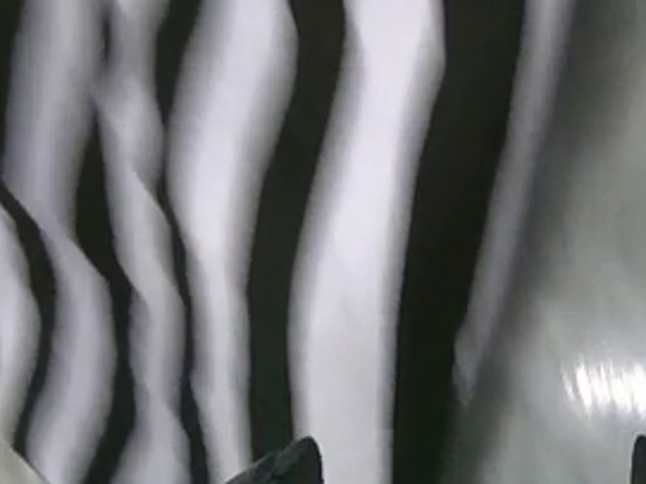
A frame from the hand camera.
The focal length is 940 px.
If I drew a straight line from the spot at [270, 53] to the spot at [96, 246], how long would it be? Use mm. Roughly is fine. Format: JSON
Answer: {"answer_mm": 105}
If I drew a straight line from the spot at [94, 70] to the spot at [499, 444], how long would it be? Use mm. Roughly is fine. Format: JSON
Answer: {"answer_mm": 161}
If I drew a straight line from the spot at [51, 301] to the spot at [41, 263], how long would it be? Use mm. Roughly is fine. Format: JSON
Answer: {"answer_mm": 13}
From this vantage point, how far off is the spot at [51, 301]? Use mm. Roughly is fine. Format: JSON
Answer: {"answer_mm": 338}
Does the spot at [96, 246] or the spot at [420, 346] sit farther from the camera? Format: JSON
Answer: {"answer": "spot at [96, 246]"}
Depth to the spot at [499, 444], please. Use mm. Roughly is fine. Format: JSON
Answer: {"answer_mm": 208}
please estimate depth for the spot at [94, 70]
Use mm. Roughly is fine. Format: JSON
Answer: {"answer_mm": 289}
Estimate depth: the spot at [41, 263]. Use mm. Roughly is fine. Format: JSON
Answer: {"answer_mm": 337}
